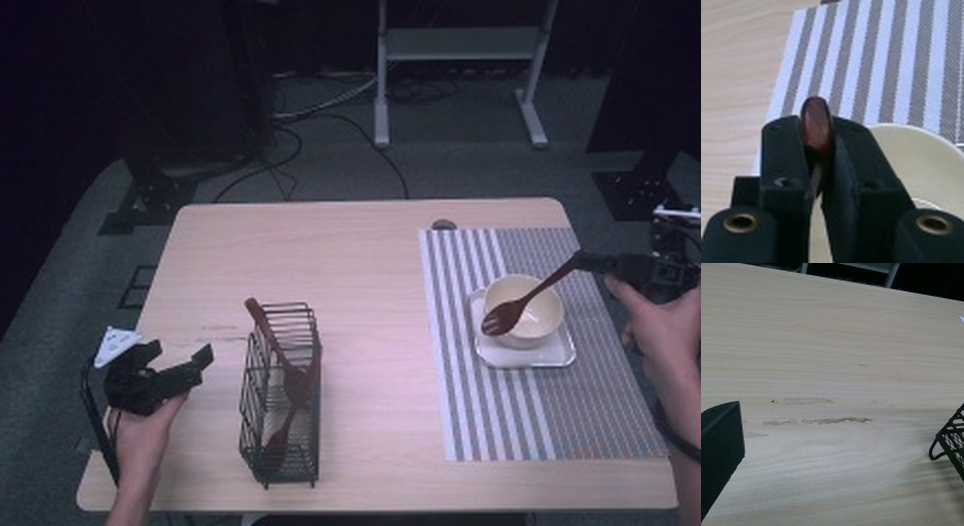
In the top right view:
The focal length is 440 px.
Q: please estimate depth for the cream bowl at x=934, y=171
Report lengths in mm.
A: Around 253 millimetres
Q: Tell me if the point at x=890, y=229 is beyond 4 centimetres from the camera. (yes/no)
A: Yes
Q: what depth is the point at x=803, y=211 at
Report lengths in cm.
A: Around 7.6 centimetres
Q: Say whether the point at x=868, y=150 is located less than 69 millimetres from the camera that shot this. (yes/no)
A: No
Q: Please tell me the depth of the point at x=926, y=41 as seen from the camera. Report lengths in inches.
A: Around 14.2 inches
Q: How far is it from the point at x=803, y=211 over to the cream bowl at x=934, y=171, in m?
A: Around 0.187 metres
